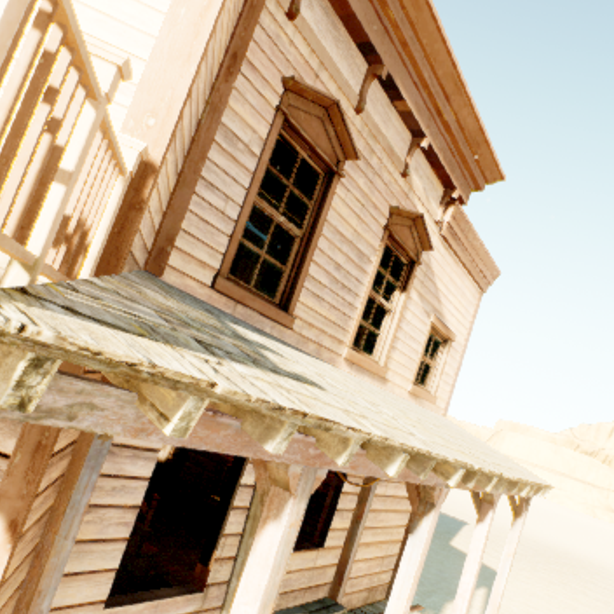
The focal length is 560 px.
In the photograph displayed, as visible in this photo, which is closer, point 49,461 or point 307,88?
point 49,461

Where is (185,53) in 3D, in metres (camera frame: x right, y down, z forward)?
(-0.71, -1.51, 3.55)

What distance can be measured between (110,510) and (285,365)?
6.84ft

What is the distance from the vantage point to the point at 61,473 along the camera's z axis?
13.5 feet

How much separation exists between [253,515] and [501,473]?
9.11 ft

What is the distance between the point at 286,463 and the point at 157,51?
100.0 inches

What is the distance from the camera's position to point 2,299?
1.57 m

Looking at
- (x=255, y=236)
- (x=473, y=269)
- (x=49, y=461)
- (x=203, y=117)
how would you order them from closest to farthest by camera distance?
(x=49, y=461) < (x=203, y=117) < (x=473, y=269) < (x=255, y=236)

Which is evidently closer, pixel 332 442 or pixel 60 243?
pixel 60 243

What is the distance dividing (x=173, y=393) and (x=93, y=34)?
8.13ft

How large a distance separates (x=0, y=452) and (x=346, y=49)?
507 centimetres

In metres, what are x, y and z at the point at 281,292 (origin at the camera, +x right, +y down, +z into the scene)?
(-0.25, -0.14, 6.12)

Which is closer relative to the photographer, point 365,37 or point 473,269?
point 365,37

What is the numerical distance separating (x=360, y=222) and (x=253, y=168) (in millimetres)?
2006

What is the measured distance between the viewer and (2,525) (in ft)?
10.1

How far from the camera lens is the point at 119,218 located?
3371 mm

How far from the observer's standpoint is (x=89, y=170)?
262 cm

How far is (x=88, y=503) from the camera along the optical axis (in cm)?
424

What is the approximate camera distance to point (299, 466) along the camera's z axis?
3176mm

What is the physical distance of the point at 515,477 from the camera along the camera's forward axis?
6.46 metres

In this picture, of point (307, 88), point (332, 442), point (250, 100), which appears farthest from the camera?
point (307, 88)

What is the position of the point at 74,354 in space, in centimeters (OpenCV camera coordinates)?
(-65, 14, 163)

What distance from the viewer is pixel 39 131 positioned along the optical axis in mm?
1941
